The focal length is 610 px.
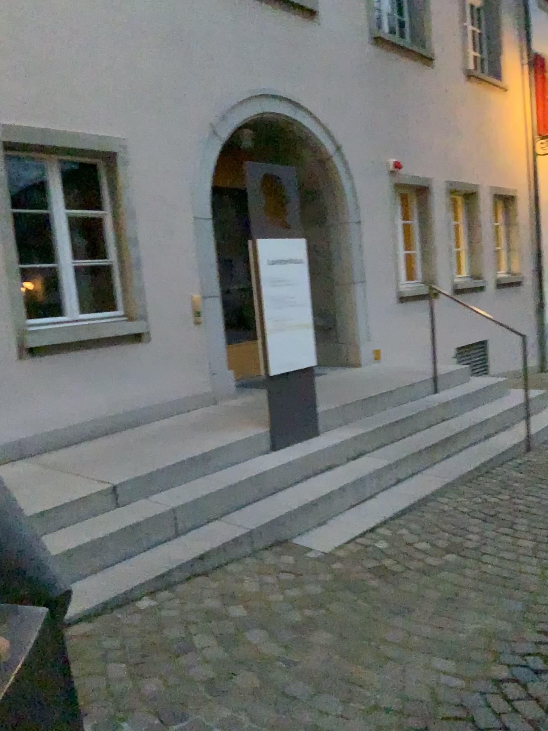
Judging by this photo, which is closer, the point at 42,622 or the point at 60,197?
the point at 42,622

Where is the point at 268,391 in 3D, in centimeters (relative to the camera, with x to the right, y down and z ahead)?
(-3, 24, 433)

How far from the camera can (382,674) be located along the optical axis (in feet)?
7.44

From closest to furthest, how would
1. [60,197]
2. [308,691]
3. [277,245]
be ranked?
[308,691] < [277,245] < [60,197]

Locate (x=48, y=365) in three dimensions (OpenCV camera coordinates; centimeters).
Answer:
(-163, 6, 442)

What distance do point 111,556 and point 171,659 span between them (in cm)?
82

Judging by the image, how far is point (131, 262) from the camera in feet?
16.1

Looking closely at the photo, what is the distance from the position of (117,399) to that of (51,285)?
1.01 metres

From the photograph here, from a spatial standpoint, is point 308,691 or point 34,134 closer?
point 308,691

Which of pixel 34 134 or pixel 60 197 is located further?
pixel 60 197

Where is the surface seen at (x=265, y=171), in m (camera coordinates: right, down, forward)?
(-0.05, -1.30, 4.25)

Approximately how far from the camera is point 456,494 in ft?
13.8

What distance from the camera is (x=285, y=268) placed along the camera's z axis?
434 centimetres

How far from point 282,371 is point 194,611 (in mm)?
1967

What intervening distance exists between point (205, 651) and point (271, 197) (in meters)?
2.98

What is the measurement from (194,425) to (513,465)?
249 centimetres

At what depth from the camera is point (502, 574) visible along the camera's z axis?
3.07m

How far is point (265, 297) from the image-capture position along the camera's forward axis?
4.23m

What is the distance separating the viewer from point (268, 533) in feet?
11.5

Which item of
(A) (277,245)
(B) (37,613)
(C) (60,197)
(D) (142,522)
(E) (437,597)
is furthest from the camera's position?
(C) (60,197)

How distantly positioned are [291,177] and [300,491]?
2.25 m

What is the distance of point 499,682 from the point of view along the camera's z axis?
2.21 metres

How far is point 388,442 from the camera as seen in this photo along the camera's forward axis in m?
4.87
